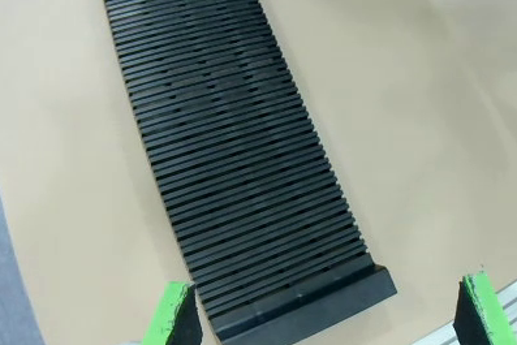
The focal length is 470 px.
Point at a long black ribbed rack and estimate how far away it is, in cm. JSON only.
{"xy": [280, 262], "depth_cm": 45.1}
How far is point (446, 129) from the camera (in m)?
0.598
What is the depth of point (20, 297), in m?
1.096
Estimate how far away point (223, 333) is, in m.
0.410
